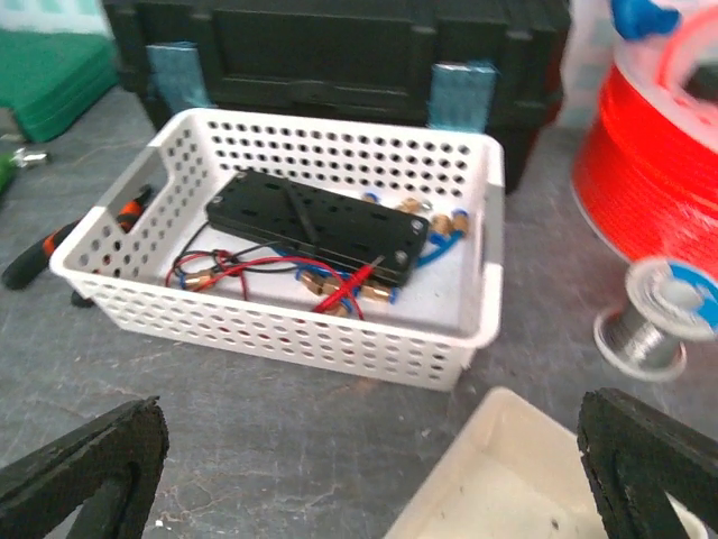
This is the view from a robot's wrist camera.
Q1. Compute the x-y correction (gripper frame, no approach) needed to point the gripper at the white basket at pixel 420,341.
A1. Right 3.4 cm / down 8.1 cm

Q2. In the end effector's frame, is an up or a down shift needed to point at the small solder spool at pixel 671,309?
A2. Down

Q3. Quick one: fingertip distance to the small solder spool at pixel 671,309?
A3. 26.9 cm

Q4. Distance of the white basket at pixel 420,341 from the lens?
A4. 25.5 cm

